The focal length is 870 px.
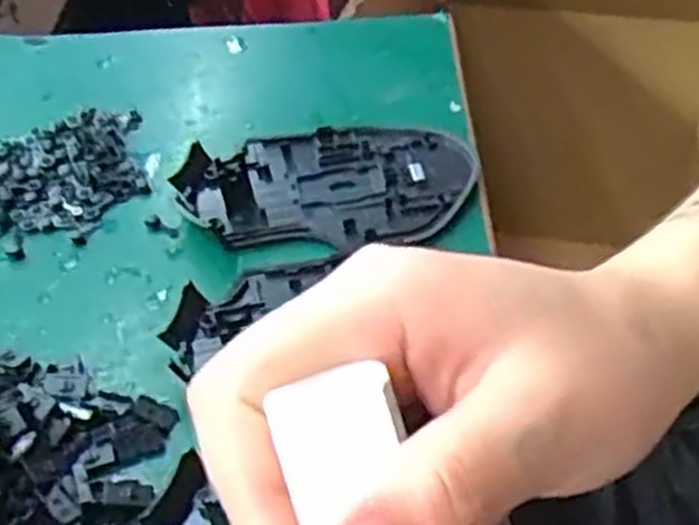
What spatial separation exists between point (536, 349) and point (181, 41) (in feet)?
1.04

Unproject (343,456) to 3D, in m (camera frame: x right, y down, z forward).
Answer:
(-0.001, 0.036, 0.161)

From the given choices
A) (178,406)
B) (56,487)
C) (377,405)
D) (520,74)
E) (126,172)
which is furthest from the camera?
(520,74)

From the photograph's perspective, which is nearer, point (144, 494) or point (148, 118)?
point (144, 494)

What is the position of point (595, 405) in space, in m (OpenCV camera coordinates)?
(0.050, 0.029, 0.176)

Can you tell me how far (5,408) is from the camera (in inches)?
10.14

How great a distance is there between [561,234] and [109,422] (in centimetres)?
125.3

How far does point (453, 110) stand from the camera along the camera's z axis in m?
0.38

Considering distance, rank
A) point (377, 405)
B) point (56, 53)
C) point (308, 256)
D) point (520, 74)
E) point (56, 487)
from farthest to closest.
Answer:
1. point (520, 74)
2. point (56, 53)
3. point (308, 256)
4. point (56, 487)
5. point (377, 405)

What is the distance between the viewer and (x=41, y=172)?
358mm

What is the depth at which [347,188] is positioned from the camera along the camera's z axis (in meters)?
0.35

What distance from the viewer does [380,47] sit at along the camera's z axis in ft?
1.40

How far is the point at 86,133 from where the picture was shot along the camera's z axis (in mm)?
374

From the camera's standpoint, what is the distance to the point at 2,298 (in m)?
0.32

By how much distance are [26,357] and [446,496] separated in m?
0.19

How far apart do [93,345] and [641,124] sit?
1250 mm

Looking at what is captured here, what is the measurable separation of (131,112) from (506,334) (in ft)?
0.87

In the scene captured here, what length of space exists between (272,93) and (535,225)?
106.4cm

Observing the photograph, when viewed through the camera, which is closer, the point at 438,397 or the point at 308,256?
the point at 438,397

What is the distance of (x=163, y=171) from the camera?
1.187ft

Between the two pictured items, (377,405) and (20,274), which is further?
(20,274)

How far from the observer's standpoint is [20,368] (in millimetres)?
288

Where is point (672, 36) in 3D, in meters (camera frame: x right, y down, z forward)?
(0.493, -0.345, 1.305)
